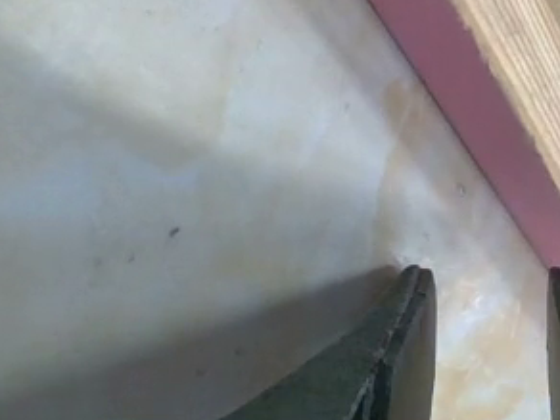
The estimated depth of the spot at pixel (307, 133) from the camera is 12.8 cm.
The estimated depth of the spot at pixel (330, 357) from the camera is 10.5 cm.
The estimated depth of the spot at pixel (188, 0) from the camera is 11.1 cm.
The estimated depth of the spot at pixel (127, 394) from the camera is 12.4 cm.
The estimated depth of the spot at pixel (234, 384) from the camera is 13.5 cm.
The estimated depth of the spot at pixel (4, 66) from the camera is 10.2 cm.
